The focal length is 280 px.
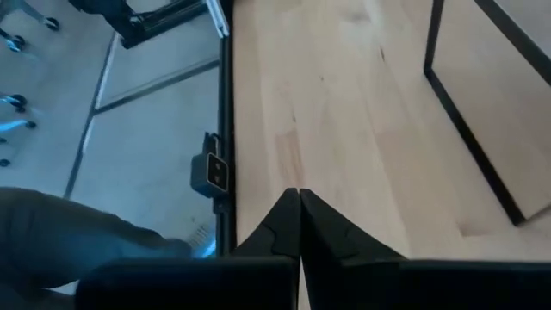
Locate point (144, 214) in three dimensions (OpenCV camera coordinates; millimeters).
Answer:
(-695, 323, 1488)

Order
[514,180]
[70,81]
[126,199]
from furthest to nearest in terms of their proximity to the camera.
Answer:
[70,81]
[126,199]
[514,180]

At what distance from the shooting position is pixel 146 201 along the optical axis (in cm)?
152.3

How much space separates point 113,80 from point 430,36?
8.154 ft

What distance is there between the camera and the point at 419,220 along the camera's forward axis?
0.279 meters

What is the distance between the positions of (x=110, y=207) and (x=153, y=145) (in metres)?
0.433

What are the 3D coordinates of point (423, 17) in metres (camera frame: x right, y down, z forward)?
(0.209, -0.192, 0.389)

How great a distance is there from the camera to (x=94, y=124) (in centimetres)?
206.8

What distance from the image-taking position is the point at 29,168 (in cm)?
213.2

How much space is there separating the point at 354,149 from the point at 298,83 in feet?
0.473

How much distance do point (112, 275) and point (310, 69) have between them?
0.423 meters

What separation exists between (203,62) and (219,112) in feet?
0.484

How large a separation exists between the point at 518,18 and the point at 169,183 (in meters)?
1.500

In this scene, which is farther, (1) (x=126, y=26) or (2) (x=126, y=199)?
(2) (x=126, y=199)

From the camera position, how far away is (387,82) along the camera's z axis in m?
0.364

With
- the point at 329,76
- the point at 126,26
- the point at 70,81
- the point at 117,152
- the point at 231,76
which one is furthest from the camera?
the point at 70,81

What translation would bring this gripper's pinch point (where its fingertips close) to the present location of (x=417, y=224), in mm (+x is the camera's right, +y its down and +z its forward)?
(133, 52, 169)

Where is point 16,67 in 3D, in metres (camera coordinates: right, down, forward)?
(-2.905, -0.976, 3.130)

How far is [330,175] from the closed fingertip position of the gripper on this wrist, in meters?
0.234

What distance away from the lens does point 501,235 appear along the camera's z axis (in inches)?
9.81

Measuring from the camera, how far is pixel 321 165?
346mm

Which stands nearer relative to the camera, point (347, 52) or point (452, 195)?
point (452, 195)

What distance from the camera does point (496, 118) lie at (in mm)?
295

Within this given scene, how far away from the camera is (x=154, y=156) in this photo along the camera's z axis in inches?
65.08

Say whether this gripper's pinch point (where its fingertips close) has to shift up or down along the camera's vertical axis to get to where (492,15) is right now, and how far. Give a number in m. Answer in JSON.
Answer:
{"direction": "up", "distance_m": 0.115}

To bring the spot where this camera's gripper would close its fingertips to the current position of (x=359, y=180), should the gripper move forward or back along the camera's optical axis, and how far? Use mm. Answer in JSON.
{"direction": "forward", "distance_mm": 211}
